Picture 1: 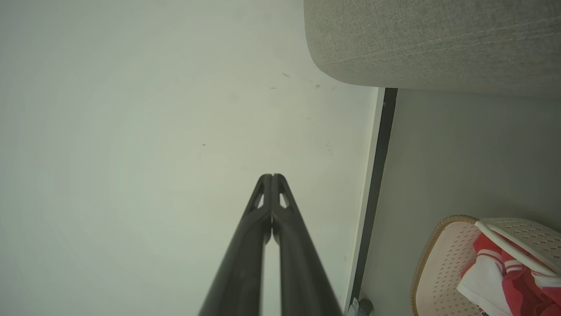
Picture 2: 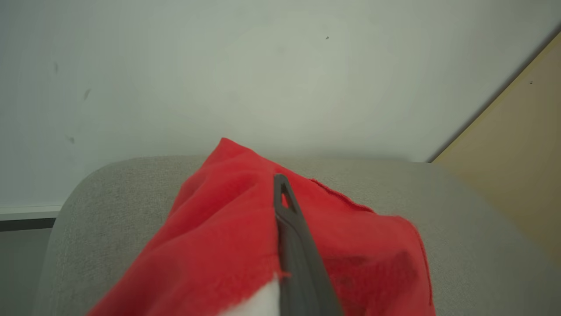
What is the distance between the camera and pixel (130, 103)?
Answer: 0.328 m
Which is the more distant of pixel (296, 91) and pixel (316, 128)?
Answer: Pixel (316, 128)
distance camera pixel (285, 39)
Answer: 0.330 m
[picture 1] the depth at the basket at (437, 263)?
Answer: 0.423 m
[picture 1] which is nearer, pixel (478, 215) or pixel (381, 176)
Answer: Pixel (478, 215)
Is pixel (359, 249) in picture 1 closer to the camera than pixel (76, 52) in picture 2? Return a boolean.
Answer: False
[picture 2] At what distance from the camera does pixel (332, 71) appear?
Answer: 0.393 m
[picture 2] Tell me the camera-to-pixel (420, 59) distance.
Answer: 0.422 m
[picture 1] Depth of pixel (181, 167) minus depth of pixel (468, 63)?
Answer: 0.487 m
